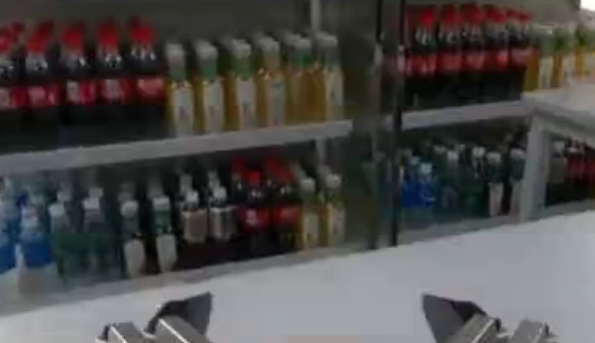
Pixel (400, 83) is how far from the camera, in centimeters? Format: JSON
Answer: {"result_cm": 117.1}
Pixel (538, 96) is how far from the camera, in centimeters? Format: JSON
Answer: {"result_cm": 122.4}
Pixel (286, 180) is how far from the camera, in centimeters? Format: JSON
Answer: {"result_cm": 129.2}
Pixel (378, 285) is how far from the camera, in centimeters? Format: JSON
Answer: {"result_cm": 47.0}
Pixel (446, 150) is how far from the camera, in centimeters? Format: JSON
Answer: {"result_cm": 145.1}
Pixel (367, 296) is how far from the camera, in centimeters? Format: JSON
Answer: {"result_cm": 45.3}
